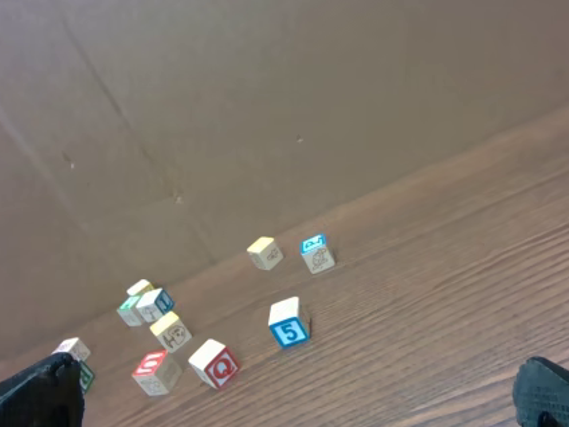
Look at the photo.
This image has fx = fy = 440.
range to the cream cube at (171, 332) from gripper tips	17 in
finger-to-red-marked cube at (156, 375) gap	15 in
